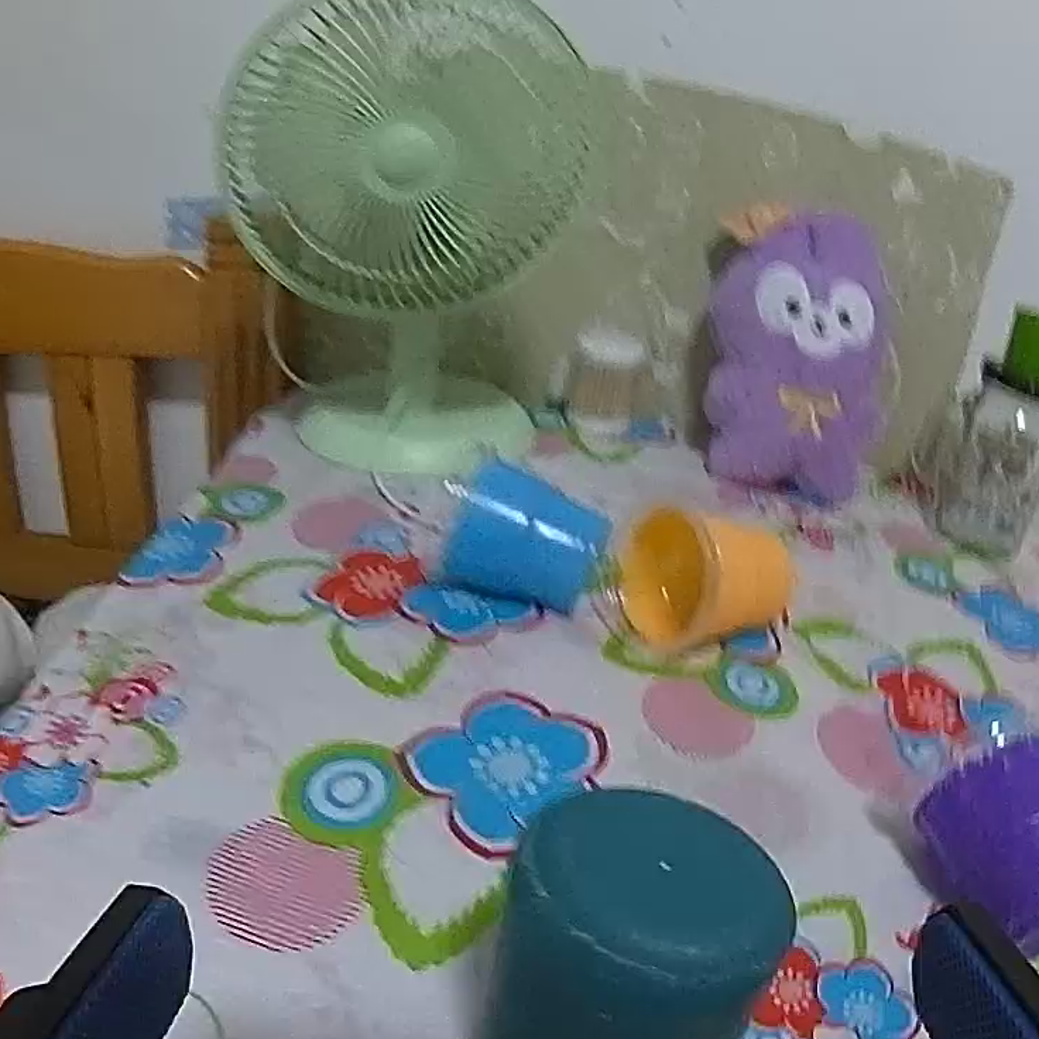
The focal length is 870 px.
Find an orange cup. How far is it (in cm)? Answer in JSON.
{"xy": [699, 580], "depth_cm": 42.1}
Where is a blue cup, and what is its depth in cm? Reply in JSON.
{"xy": [527, 542], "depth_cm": 42.1}
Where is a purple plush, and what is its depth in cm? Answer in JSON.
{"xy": [802, 307], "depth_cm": 57.4}
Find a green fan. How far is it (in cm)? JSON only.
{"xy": [410, 122], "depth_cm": 39.5}
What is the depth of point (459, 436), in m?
0.58
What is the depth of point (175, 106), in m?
0.56
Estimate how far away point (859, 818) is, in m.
0.35
